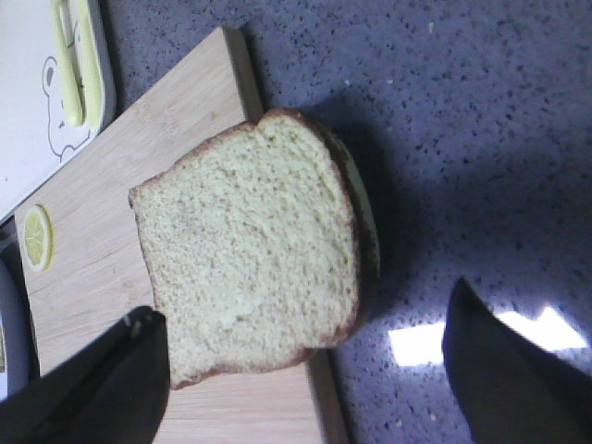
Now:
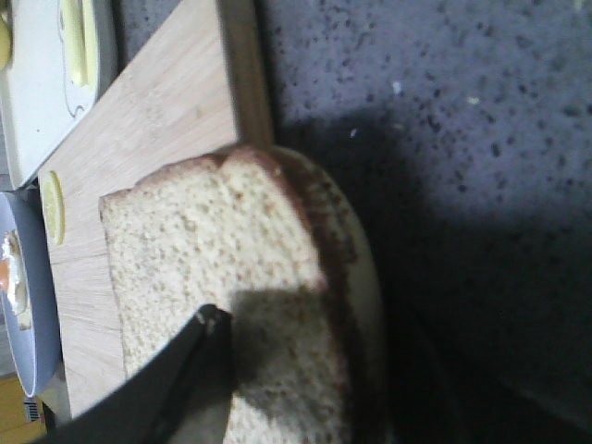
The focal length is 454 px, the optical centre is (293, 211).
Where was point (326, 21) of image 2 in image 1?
[299, 53]
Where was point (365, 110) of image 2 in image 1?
[329, 99]
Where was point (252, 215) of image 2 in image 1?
[282, 146]
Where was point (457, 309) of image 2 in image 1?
[394, 195]
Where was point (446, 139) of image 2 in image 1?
[378, 105]
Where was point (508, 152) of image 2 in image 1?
[410, 104]
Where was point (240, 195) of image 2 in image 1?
[272, 138]
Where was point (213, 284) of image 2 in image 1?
[253, 203]
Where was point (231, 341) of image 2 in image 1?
on the gripper
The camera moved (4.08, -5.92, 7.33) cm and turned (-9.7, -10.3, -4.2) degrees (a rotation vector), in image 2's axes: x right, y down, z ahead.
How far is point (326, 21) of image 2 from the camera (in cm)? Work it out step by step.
Same point in image 1: (299, 53)
Lens distortion: small
With the camera's turn undone = (299, 53) rotated by (9.7, 10.3, 4.2) degrees = (402, -40)
Shift in x = 402 - 326 = 76 px
Pixels from centre = 402 - 293 = 109 px
Depth = (focal length * move right - pixels from centre * move ahead) / shift = (454 * 4.08 - 109 * 7.33) / 76 = (1852.32 - 798.97) / 76 = 1053.35 / 76 = 13.9 cm
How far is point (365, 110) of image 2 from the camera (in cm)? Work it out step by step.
Same point in image 1: (329, 99)
Lens distortion: small
With the camera's turn undone = (329, 99) rotated by (9.7, 10.3, 4.2) degrees = (430, 14)
Shift in y = 14 - 110 = -96 px
Pixels from centre = 14 - 211 = -197 px
Depth = (focal length * move down - pixels from centre * move ahead) / shift = (454 * (-5.92) - (-197) * 7.33) / (-96) = (-2687.68 - (-1444.01)) / (-96) = -1243.67 / (-96) = 13.0 cm
